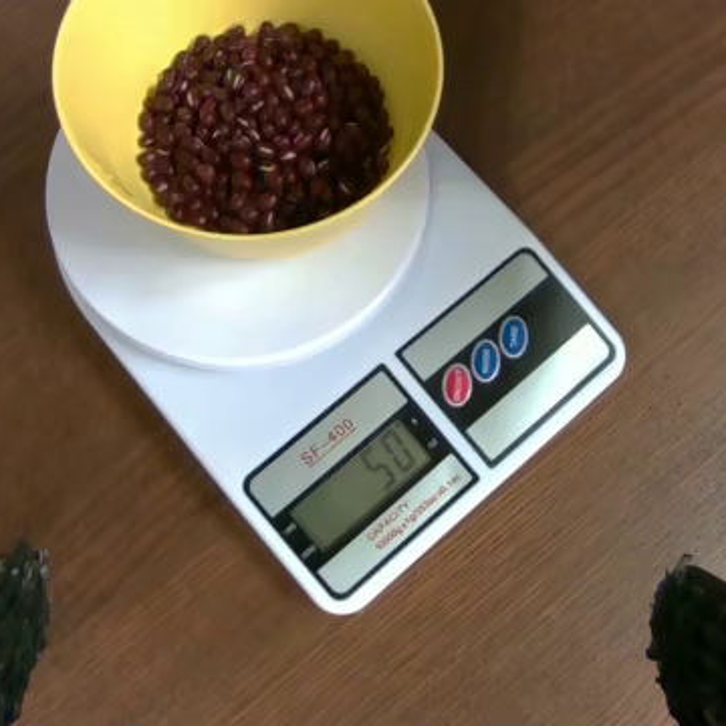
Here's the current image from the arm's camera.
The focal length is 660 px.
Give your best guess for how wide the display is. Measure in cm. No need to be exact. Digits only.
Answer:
2
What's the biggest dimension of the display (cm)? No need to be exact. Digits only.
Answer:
5
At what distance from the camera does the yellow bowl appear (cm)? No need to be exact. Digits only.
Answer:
22
